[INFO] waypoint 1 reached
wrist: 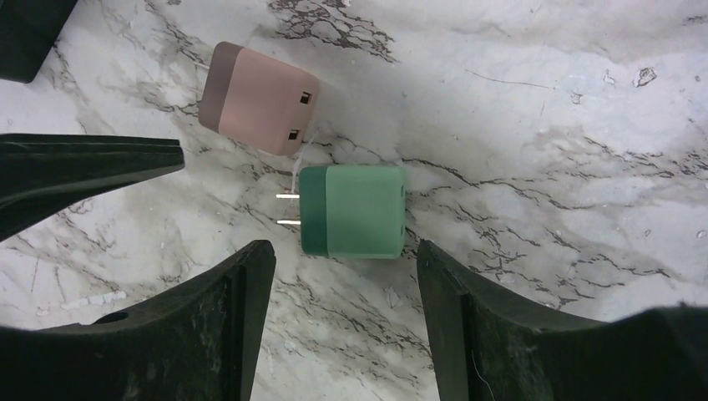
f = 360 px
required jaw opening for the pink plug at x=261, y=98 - 2.0 inches
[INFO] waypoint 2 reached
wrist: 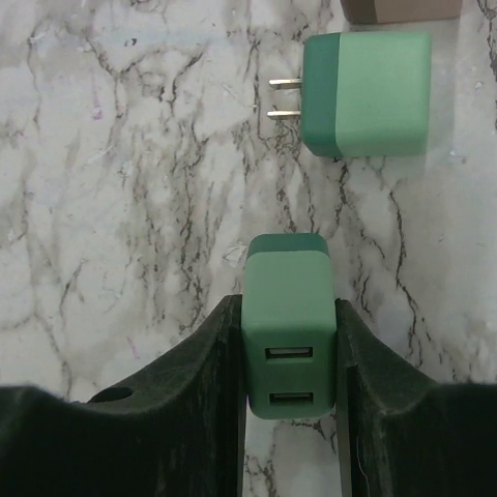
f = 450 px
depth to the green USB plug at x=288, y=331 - 4.7 inches
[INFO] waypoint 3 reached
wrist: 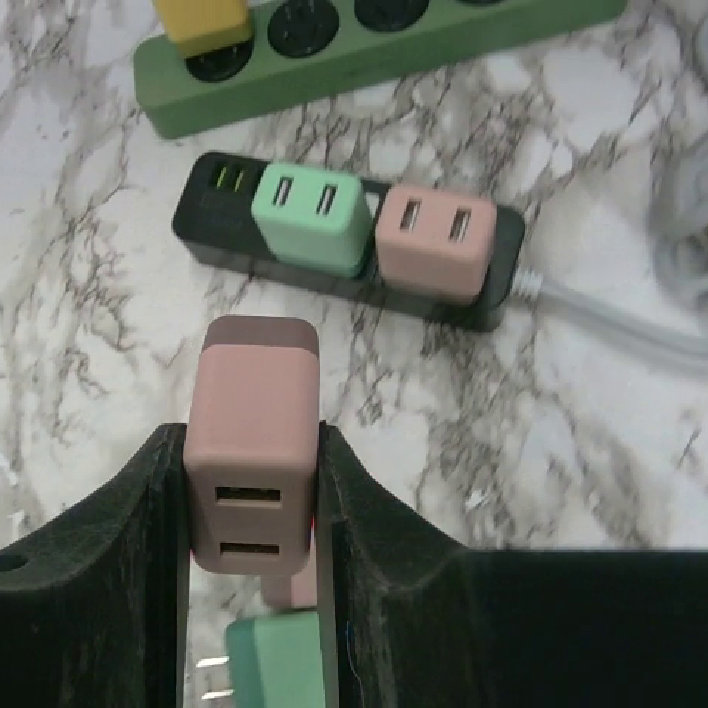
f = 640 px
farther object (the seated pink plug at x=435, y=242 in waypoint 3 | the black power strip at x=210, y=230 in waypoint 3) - the black power strip
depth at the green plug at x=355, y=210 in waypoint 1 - 6.1 inches
